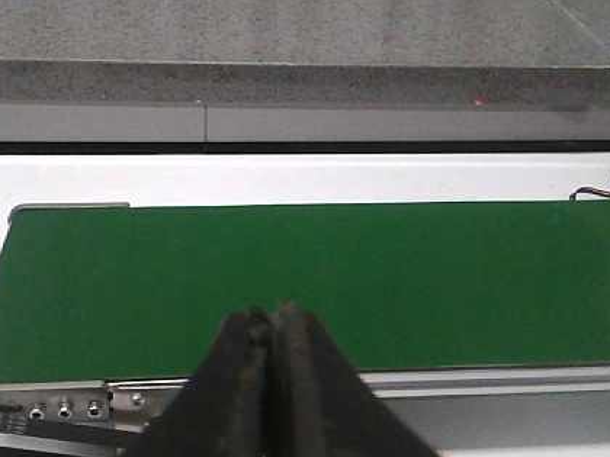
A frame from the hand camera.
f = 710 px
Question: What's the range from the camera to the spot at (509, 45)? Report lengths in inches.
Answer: From the look of it, the spot at (509, 45) is 27 inches from the camera.

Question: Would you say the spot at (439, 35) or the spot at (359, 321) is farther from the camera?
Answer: Of the pair the spot at (439, 35) and the spot at (359, 321), the one farther out is the spot at (439, 35).

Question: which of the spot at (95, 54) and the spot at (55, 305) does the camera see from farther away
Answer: In this photo, of the spot at (95, 54) and the spot at (55, 305), the more distant one is the spot at (95, 54).

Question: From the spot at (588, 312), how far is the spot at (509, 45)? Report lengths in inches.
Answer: The segment joining the spot at (588, 312) and the spot at (509, 45) has a length of 13 inches.

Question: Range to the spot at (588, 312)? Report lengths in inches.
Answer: The depth of the spot at (588, 312) is 17 inches.

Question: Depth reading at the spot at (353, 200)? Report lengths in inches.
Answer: The range from the camera to the spot at (353, 200) is 25 inches.

